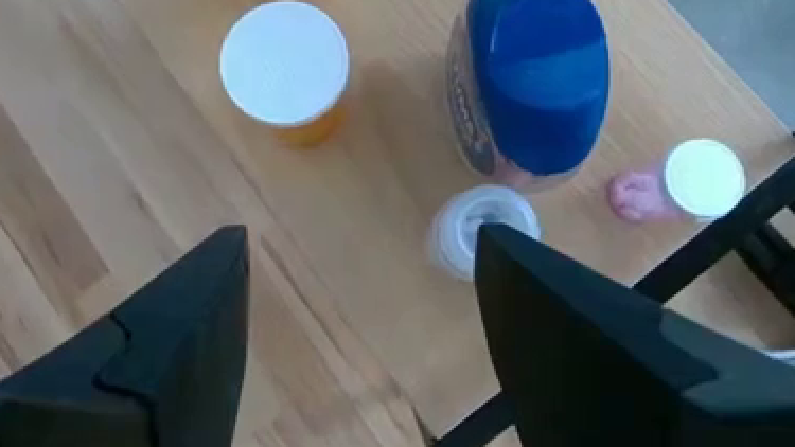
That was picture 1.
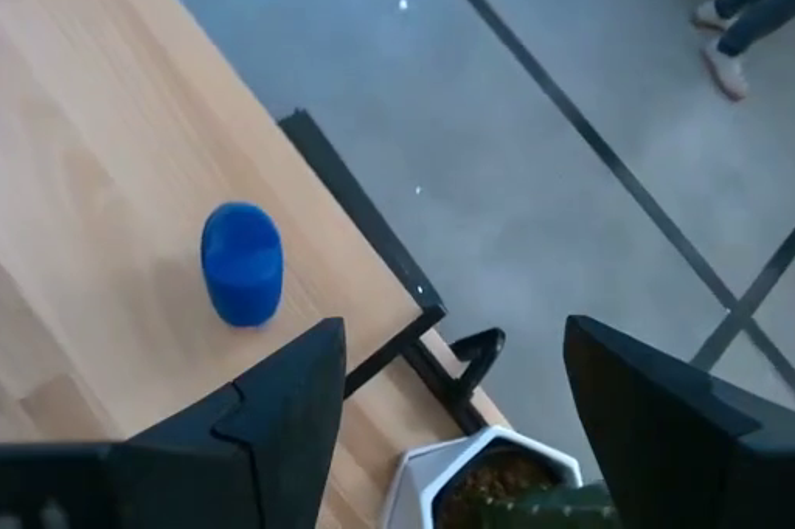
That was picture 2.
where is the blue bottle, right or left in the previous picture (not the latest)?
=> Right.
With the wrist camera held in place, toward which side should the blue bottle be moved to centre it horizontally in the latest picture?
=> Right.
